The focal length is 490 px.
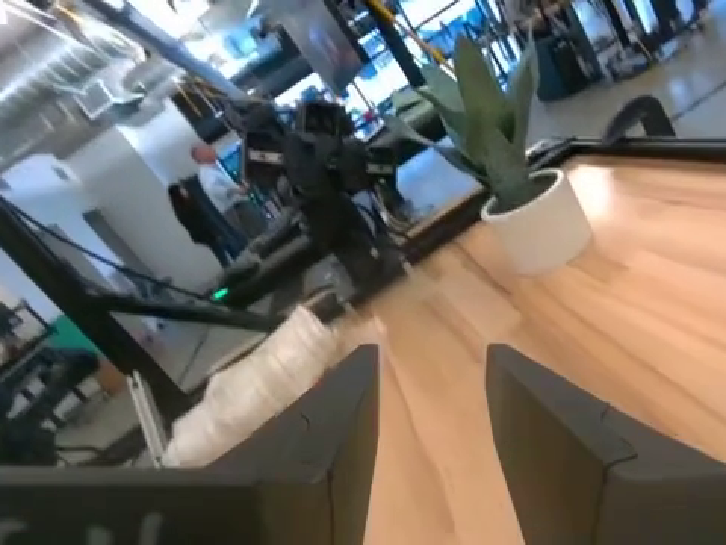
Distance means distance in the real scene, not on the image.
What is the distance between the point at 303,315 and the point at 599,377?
403mm

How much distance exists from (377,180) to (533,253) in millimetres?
215

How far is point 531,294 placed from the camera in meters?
0.48

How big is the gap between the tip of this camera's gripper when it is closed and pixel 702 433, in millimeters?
237

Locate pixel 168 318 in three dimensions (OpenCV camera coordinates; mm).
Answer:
(-288, 69, 745)

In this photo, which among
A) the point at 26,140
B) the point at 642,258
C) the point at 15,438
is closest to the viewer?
the point at 642,258

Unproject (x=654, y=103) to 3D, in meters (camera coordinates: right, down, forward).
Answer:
(0.393, -0.227, 0.632)

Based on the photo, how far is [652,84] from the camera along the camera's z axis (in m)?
3.94

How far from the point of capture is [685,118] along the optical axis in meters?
3.02

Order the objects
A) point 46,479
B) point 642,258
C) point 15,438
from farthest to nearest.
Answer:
point 15,438 > point 642,258 > point 46,479

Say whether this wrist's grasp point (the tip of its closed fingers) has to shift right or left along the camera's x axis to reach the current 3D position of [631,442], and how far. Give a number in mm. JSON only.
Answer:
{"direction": "right", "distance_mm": 18}

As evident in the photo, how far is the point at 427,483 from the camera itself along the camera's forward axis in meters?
0.35

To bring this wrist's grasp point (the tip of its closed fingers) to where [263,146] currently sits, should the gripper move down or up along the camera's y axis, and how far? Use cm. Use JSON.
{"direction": "up", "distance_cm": 15.9}

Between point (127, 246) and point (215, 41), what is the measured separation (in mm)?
2204

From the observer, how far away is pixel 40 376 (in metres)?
0.91

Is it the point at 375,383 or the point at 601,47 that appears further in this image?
the point at 601,47

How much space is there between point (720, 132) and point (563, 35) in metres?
2.88

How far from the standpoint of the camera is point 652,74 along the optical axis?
4.13 m

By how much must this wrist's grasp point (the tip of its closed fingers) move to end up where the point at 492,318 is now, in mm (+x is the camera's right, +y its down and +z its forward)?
(114, 28, 377)

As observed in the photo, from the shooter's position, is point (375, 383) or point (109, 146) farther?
point (109, 146)

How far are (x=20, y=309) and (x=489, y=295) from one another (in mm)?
5257

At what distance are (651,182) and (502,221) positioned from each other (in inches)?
7.39

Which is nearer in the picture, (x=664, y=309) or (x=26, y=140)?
(x=664, y=309)

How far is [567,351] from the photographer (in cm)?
37.8

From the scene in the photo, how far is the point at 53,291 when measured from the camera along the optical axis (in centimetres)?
69.0

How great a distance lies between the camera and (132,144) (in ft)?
16.30

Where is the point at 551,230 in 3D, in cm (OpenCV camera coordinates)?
(19.0, -4.2, 48.0)
